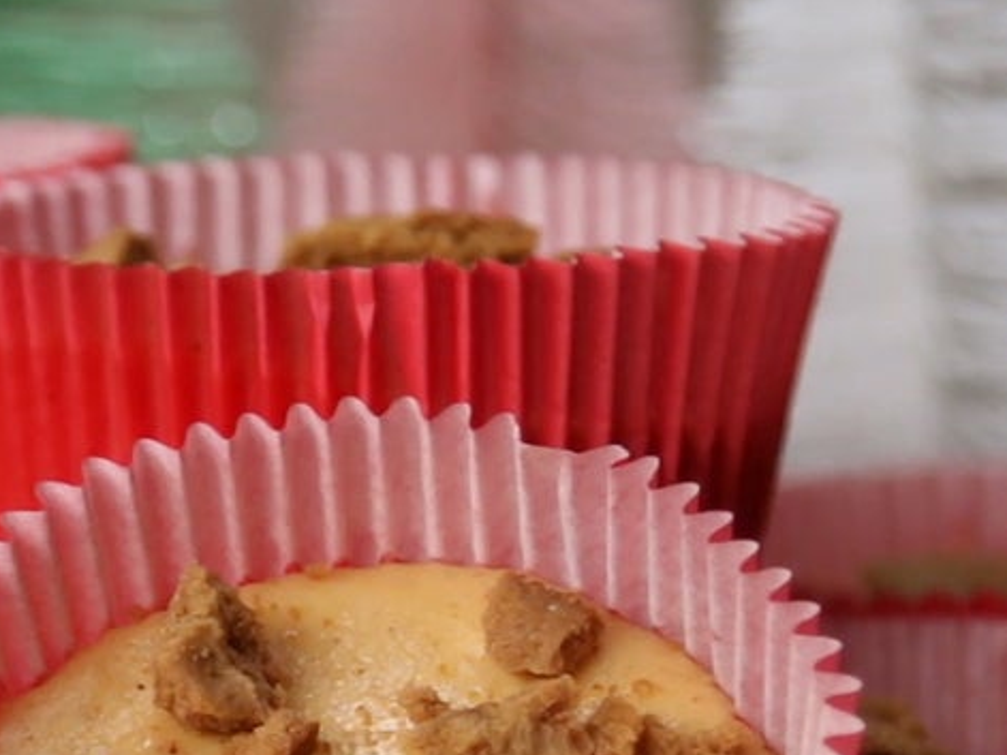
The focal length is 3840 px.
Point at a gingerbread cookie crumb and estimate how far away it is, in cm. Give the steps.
Pixel: (411, 240)
Opposite edges: (285, 247), (537, 234)
Span in pixels = sqrt((537 - 285)**2 + (247 - 234)**2) = 252 px
True span ~ 2.1 cm
Distance from the camera = focal length * true span / span in pixels = 3840 * 2.1 / 252 = 32.0 cm
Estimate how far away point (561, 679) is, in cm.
27.1
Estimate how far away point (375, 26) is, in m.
0.423
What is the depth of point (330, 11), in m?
0.425
